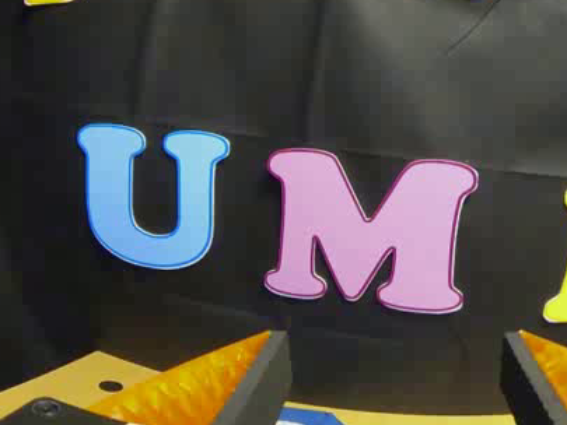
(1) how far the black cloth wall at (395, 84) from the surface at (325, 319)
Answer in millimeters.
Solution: roughly 498 mm
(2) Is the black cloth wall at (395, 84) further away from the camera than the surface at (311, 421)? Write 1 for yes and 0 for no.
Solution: 0
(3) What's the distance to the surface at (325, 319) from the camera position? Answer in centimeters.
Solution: roughly 82.1 cm
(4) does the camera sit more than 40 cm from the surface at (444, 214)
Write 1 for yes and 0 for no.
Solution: 1
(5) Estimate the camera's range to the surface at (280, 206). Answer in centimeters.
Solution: roughly 80.0 cm
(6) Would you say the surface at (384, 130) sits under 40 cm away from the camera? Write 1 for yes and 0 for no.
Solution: 0
